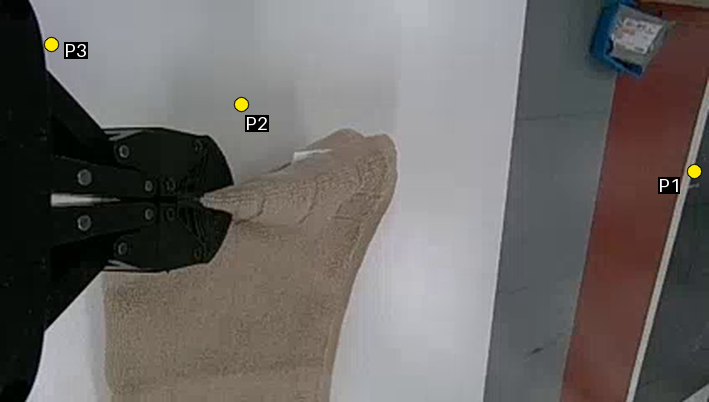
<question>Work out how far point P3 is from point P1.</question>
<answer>~308.7 centimeters</answer>
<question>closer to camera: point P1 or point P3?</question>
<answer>Point P3, it seems.</answer>
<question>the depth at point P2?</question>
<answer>I'd estimate 24.3 centimeters.</answer>
